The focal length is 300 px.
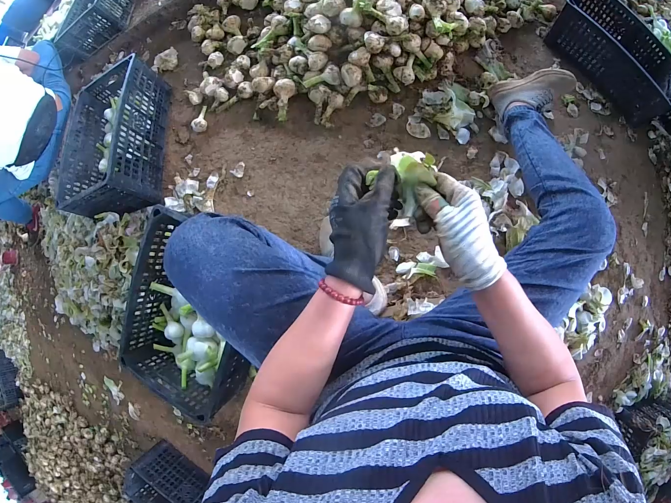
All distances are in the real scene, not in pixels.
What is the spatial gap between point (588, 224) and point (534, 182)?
166mm

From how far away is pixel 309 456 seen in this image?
213mm

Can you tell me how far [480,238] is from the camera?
29.6 centimetres

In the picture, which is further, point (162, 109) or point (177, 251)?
point (162, 109)

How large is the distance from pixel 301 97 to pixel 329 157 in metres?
0.20

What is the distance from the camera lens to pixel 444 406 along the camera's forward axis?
0.775 feet

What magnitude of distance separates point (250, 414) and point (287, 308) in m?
0.15

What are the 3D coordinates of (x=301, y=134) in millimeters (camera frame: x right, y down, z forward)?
(-94, -319, 779)

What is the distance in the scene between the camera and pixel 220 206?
2.740 feet

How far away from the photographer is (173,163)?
845 millimetres

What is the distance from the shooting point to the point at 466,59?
2.277 ft

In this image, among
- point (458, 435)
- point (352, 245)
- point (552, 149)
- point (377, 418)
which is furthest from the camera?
point (552, 149)

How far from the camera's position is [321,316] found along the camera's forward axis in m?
0.34

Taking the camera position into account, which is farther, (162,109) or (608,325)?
(162,109)

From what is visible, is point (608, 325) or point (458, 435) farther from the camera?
point (608, 325)

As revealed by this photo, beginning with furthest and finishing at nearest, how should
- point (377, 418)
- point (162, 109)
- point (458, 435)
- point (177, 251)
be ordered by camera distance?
point (162, 109) > point (177, 251) > point (377, 418) > point (458, 435)

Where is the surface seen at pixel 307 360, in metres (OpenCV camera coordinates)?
(-0.033, 0.126, 0.335)

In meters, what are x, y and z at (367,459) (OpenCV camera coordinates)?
(0.024, 0.162, 0.194)

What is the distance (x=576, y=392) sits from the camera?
231 millimetres

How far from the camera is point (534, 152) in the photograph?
0.52 meters

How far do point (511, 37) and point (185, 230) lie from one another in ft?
3.45

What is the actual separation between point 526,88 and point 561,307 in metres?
0.55

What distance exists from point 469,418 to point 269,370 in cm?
23.4
